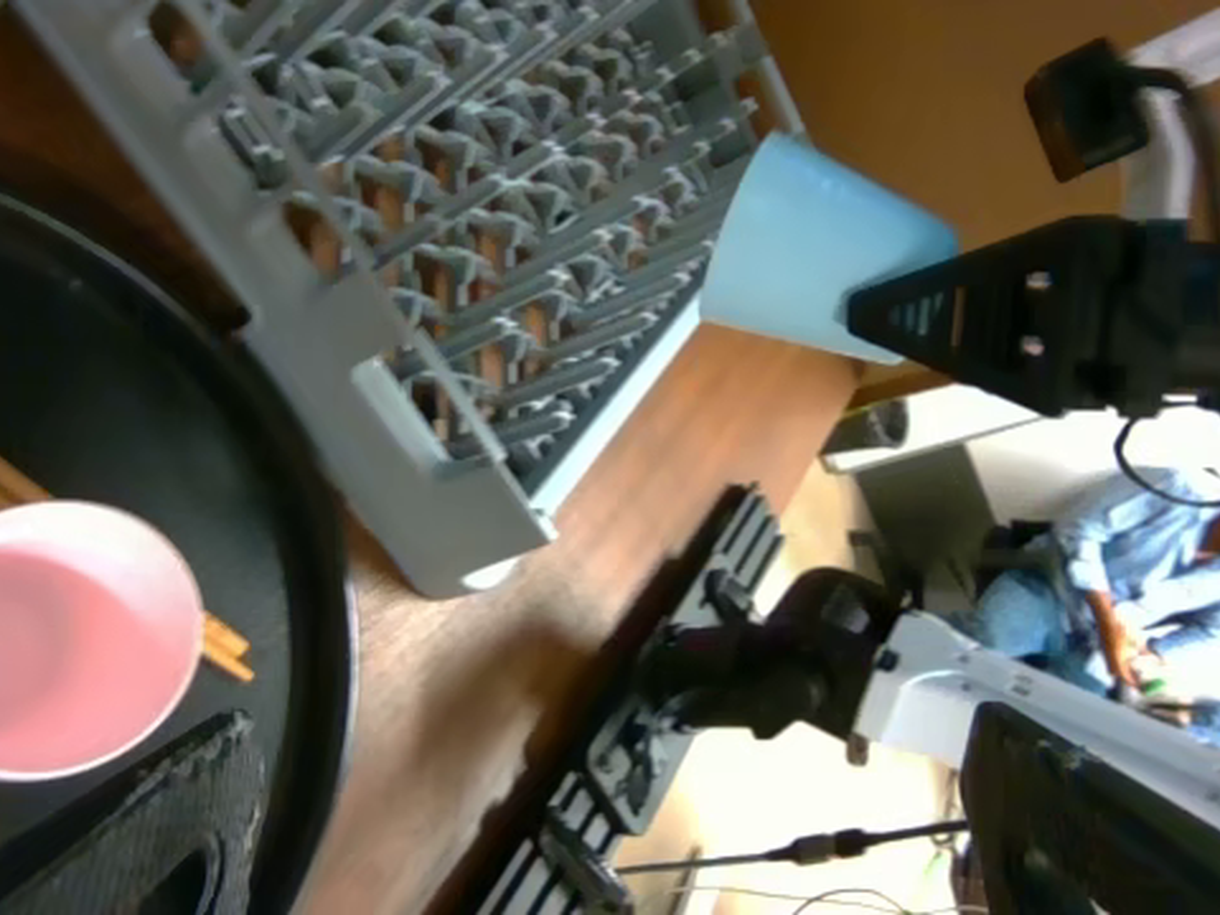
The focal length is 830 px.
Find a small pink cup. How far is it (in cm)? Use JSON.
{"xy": [39, 646], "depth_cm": 28.5}
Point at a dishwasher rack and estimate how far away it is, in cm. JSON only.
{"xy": [440, 169], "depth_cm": 49.6}
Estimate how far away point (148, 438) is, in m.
0.342
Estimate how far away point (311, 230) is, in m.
0.344
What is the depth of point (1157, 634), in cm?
240.6
